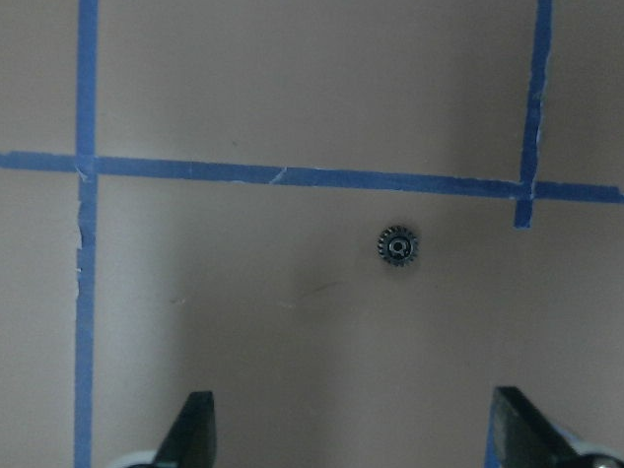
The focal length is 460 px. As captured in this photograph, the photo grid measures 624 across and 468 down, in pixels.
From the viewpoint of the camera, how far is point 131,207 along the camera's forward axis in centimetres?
25.0

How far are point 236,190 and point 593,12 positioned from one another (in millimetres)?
219

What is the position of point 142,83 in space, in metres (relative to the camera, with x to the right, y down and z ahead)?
(-0.090, -0.080, 0.244)

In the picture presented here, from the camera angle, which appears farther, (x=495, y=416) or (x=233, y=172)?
(x=233, y=172)

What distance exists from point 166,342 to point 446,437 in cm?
17.4

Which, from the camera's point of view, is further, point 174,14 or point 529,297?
point 529,297

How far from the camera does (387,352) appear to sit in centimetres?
26.4

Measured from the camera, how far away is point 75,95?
9.57 inches

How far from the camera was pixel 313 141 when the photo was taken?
0.25 metres

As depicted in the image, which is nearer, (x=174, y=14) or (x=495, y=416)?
(x=495, y=416)

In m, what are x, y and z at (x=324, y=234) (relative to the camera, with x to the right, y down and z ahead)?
(0.007, 0.000, 0.256)

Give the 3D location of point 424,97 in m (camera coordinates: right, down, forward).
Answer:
(0.061, -0.075, 0.250)

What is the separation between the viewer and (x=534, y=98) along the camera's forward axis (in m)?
0.25

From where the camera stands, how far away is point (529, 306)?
264 mm

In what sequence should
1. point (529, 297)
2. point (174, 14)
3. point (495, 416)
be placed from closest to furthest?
point (495, 416), point (174, 14), point (529, 297)

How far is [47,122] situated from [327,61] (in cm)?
15.3

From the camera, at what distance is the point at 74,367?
258 millimetres

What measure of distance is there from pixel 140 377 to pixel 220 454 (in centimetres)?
6.5

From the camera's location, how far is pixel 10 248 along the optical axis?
250mm

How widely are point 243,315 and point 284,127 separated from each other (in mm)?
107

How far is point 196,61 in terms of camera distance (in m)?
0.24

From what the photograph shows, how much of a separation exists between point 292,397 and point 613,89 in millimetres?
251

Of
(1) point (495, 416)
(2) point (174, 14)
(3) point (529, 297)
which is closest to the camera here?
(1) point (495, 416)
